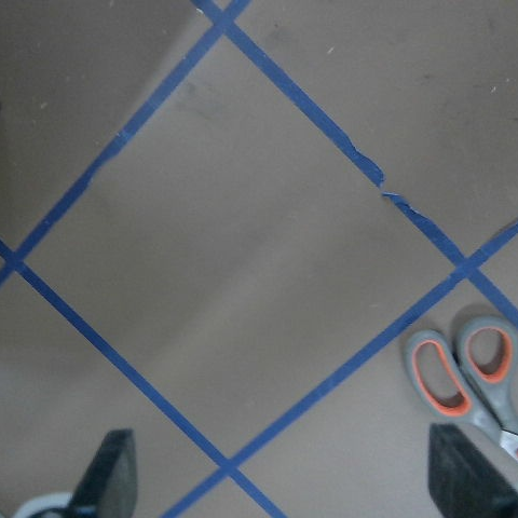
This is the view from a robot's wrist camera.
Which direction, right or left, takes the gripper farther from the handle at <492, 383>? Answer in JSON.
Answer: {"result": "left"}
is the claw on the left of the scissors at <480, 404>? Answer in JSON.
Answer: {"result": true}
